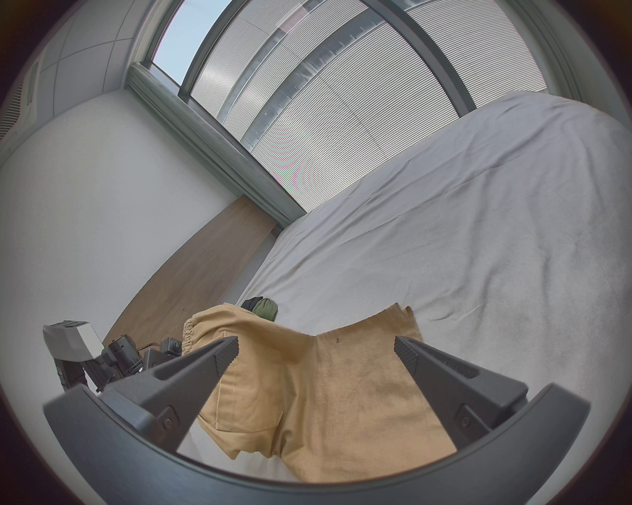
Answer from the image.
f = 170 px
Q: From where this photo was taken, how far away is the surface at (320,193) (centimeters)?
A: 130.3 cm
Q: In this image, which is closer: the surface at (439,307) or the surface at (419,250)?
A: The surface at (439,307)
Q: Could you estimate how far the surface at (213,250) is from the camera (centimeters)?
A: 102.0 cm
Q: What is the depth value of the surface at (327,307) (centimeters)?
A: 39.5 cm
Q: Checking: how far is the surface at (375,101) from my camera right now (centimeters)?
A: 79.6 cm
Q: the depth at the surface at (352,378) (centimeters)?
A: 22.4 cm
